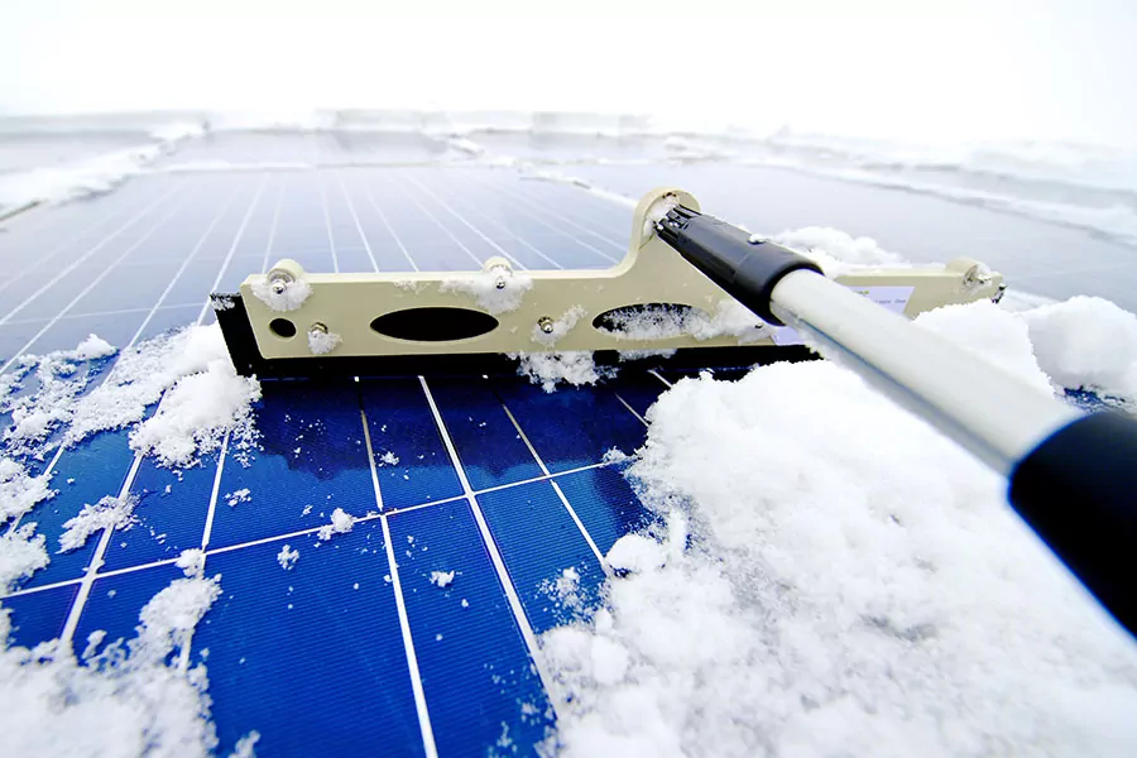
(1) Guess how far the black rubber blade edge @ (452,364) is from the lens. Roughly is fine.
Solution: 34 centimeters
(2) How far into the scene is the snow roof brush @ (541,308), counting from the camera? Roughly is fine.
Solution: 32 centimeters
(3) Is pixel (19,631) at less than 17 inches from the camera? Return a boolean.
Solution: True
